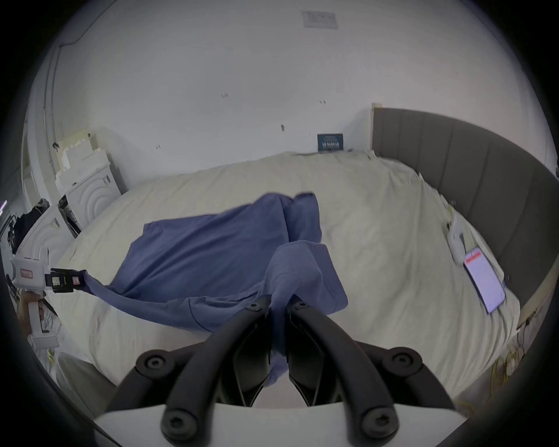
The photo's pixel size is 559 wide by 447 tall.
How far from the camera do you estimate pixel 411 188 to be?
1.502 feet

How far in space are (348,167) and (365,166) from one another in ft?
0.26

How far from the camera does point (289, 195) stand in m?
0.53

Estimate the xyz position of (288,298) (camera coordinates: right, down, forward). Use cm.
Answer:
(0.6, 4.8, 9.9)

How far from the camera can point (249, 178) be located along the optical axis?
27.60 inches

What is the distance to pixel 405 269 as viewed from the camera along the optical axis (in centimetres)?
26.1

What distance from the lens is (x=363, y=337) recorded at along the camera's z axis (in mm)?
192

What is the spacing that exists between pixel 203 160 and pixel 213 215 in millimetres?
843

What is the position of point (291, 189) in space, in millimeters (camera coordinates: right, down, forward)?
(38, -120, 562)

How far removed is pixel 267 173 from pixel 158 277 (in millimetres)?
586

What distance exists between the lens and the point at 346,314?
228mm

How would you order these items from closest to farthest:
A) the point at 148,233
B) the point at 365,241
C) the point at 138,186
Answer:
the point at 365,241, the point at 148,233, the point at 138,186

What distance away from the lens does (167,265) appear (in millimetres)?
333

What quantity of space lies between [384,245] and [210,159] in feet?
3.87

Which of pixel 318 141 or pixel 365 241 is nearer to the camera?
pixel 365 241

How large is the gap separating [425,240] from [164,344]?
0.59 meters

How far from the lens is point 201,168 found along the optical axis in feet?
3.66

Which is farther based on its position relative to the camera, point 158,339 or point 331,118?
point 331,118

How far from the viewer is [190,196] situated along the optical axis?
64.9 centimetres

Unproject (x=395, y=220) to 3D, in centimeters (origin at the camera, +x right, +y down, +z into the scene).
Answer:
(30.2, -1.0, 36.3)

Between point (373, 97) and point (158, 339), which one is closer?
point (158, 339)

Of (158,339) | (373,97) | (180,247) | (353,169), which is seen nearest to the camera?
(158,339)

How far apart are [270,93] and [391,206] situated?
3.105 ft
